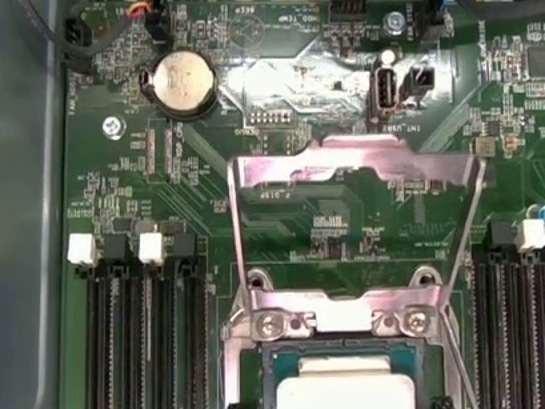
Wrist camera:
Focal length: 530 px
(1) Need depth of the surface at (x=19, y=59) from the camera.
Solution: 15.7cm.
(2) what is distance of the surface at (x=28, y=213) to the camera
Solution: 16.2cm.
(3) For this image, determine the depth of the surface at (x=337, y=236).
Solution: 17.3cm.
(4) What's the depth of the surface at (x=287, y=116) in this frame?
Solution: 17.7cm.
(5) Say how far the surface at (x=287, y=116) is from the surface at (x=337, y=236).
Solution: 4.3cm.
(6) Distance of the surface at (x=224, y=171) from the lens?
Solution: 17.7cm.
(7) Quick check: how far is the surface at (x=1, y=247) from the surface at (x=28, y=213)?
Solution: 1.7cm.
